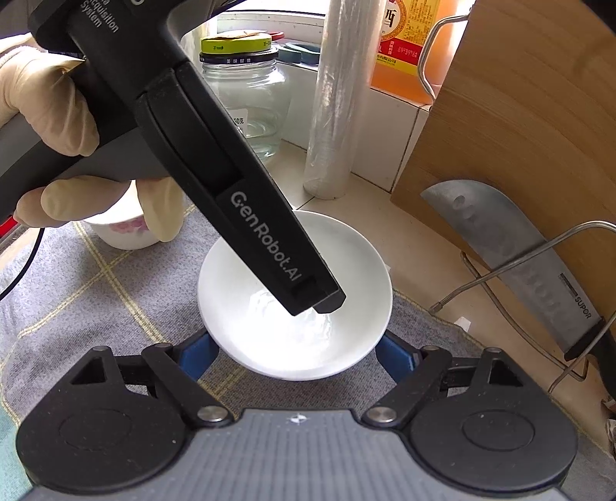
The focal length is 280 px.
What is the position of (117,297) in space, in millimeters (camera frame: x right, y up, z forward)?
(-144, -26, 197)

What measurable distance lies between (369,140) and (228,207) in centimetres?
26.6

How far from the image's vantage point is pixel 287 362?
0.125 metres

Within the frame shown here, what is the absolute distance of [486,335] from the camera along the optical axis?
0.202 metres

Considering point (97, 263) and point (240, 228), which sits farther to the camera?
point (97, 263)

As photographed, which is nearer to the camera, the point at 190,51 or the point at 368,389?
the point at 368,389

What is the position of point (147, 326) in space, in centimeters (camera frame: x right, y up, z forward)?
(-10.8, -4.5, 18.5)

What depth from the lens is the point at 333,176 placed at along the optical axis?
10.64 inches

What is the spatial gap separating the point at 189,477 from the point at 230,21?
0.632m

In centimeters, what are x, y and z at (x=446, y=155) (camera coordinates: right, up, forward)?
(10.4, 7.6, 17.1)

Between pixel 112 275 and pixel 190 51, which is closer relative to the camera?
pixel 112 275

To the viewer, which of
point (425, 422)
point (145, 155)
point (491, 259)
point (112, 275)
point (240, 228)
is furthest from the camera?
point (112, 275)

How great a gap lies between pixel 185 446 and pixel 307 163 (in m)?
0.274

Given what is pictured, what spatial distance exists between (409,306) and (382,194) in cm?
14.6

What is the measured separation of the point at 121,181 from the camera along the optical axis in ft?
0.342

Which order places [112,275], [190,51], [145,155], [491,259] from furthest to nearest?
[190,51]
[112,275]
[491,259]
[145,155]

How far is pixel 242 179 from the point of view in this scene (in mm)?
66

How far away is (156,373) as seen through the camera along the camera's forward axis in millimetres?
72

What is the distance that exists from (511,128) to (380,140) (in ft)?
0.522

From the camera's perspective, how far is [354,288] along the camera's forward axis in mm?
160

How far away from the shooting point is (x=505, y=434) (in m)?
0.041

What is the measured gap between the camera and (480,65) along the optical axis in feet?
0.420

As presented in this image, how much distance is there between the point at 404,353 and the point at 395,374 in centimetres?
1.2
